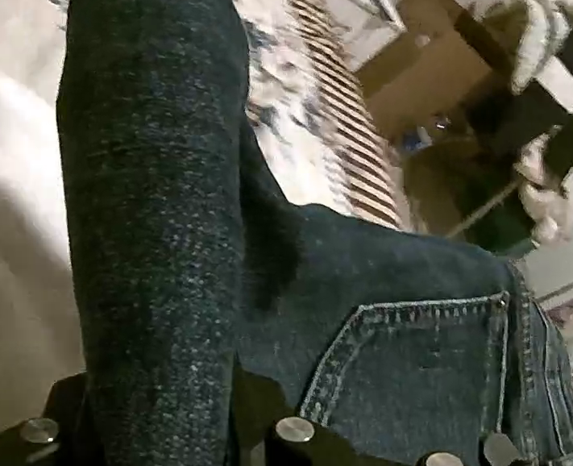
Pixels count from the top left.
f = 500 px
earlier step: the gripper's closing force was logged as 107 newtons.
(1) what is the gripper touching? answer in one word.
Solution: denim
(2) Please tell me whether pixel (512, 128) or pixel (427, 135) is farther from the camera.
Solution: Pixel (427, 135).
(3) From the pants at (158, 182), how far is pixel (144, 446) in m?
Solution: Around 0.046 m, point to point.
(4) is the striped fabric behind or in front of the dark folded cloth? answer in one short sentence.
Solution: the striped fabric is behind the dark folded cloth.
(5) Let me know the depth of pixel (219, 388). Use m.
Solution: 0.082 m from the camera.
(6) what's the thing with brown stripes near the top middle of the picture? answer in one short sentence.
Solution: it's a piece of fabric with stripes and a blotchy pattern.
(7) Can you tell me whether pixel (514, 397) or the pants at (158, 182) is closer to the camera?
Solution: That's the pants at (158, 182).
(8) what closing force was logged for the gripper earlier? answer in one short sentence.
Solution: the logged closing force was 107 newtons.
